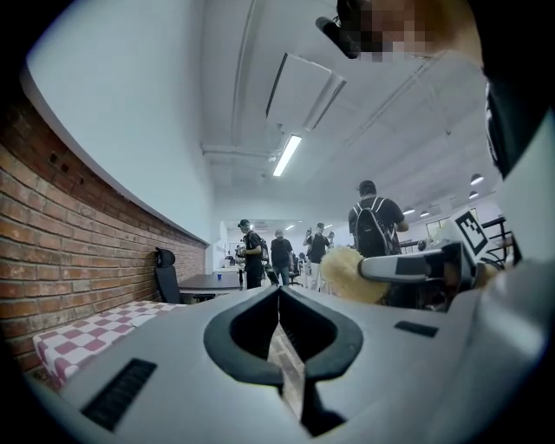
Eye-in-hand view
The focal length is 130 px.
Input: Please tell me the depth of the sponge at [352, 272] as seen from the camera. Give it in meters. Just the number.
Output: 0.13
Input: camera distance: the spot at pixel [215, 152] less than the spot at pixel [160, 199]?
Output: no
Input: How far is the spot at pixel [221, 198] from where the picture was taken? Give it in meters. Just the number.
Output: 3.52
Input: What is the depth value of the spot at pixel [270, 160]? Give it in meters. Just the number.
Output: 2.36
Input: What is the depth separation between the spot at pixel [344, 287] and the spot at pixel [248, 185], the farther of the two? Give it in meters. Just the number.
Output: 3.63
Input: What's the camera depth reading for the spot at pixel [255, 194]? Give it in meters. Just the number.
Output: 3.76
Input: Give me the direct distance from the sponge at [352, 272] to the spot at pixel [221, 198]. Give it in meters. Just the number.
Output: 3.83
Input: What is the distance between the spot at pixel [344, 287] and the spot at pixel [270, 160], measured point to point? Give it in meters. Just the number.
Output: 2.56
